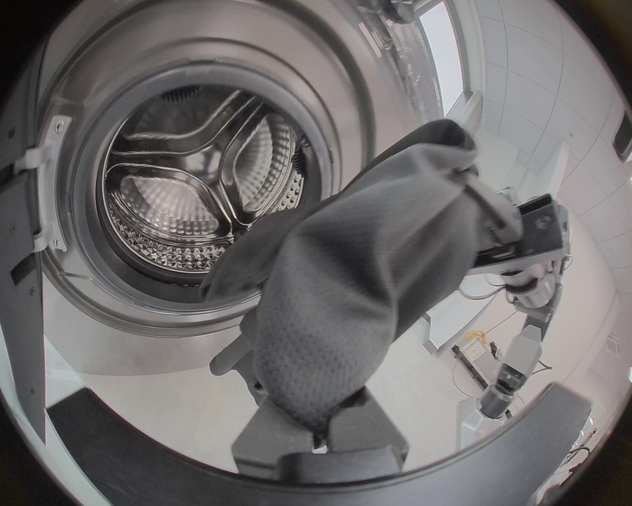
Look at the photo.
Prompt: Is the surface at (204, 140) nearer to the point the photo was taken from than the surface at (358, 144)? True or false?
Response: false

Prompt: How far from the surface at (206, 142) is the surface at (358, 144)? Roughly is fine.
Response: around 33 centimetres

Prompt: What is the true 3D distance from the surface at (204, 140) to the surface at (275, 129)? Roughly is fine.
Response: around 19 centimetres

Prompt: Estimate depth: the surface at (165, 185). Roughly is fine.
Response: around 31 centimetres

